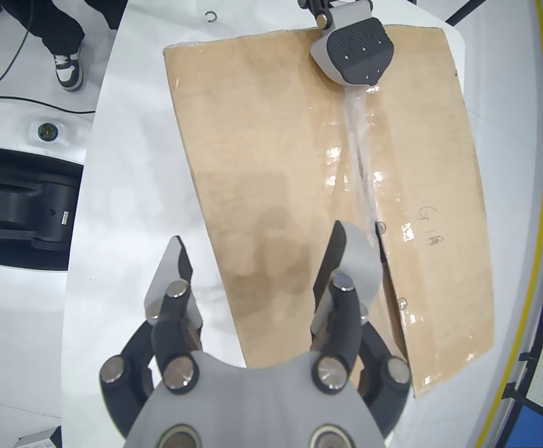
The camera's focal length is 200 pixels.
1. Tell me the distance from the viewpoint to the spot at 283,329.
Approximately 15.2 cm.
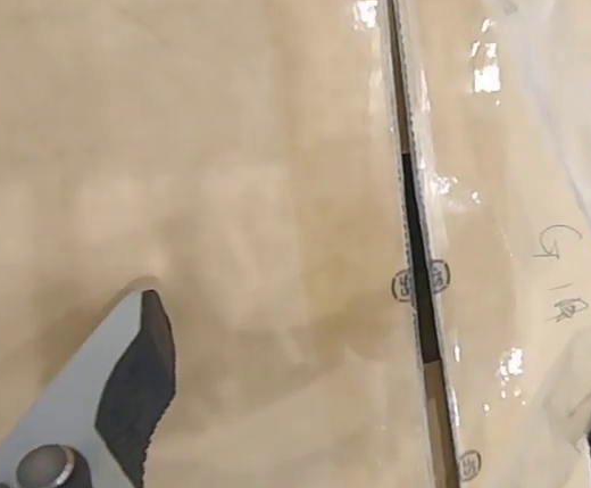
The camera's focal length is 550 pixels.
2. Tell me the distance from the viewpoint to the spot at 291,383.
Approximately 14.8 cm.
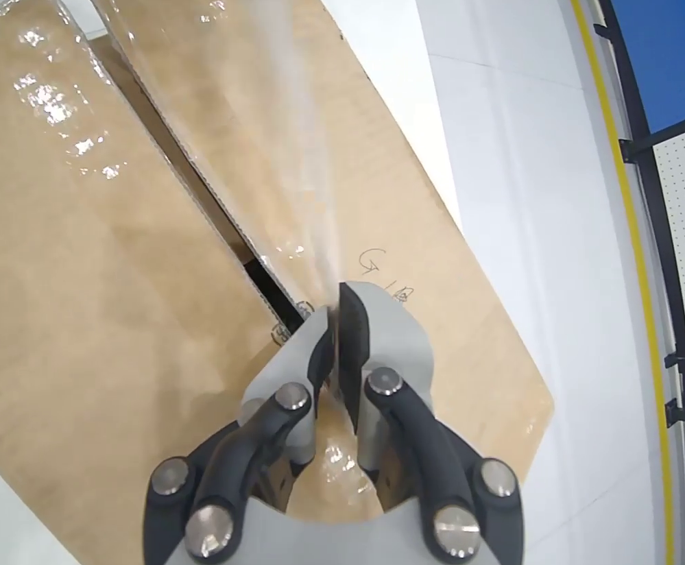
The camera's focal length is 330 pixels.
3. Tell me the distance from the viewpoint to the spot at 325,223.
Approximately 16.4 cm.
